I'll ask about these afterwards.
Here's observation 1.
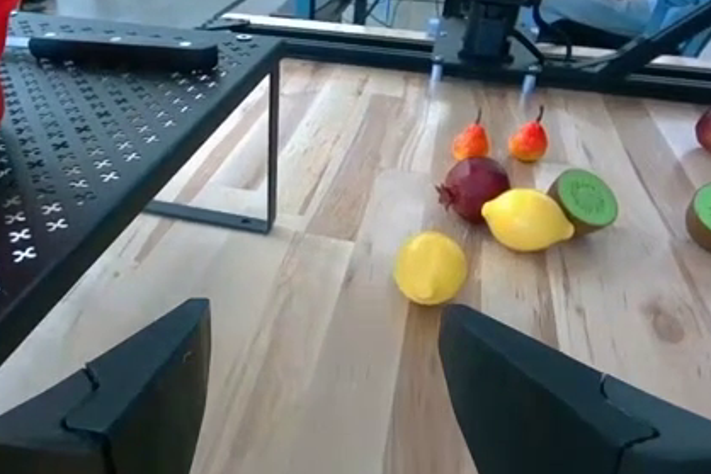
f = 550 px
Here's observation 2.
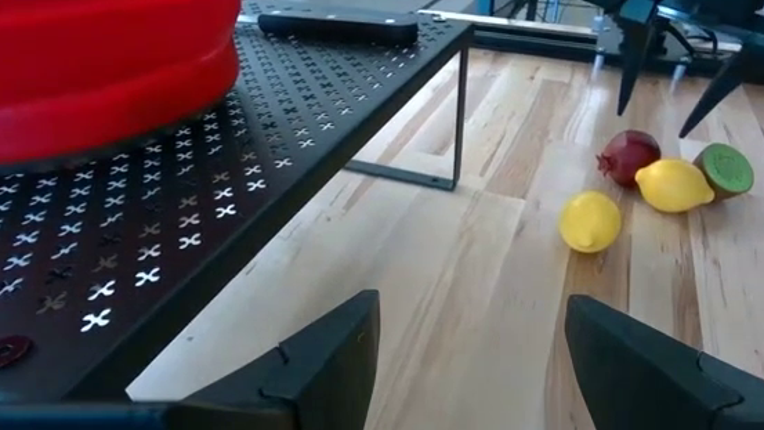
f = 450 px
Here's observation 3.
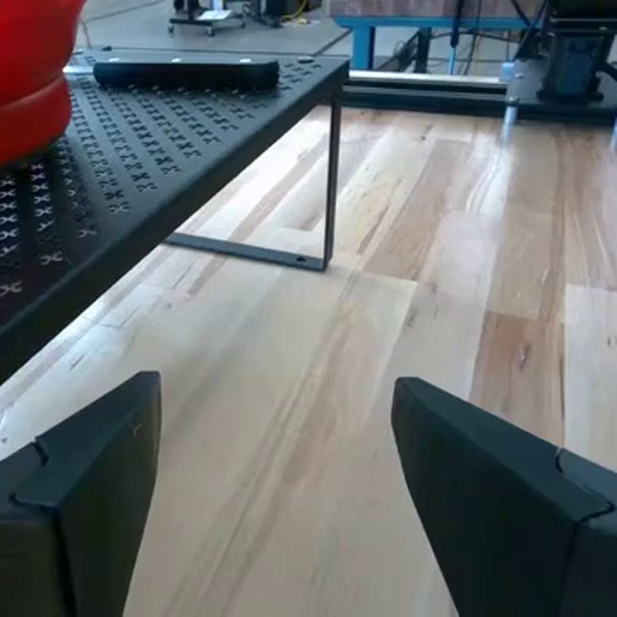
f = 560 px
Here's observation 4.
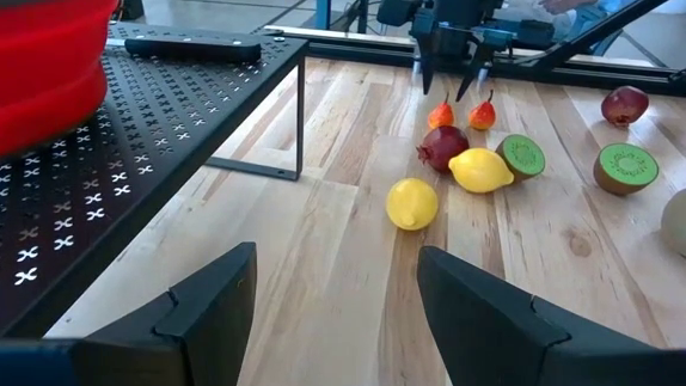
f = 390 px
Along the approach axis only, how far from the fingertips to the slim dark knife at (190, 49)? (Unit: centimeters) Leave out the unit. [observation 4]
21
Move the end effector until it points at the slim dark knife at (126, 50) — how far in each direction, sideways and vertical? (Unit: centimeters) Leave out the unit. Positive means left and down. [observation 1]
(9, -5)
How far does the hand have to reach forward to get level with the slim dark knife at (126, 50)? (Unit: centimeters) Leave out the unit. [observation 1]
21
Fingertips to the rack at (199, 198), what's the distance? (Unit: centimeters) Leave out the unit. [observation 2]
11
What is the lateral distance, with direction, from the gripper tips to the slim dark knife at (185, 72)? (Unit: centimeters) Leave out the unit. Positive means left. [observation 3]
3
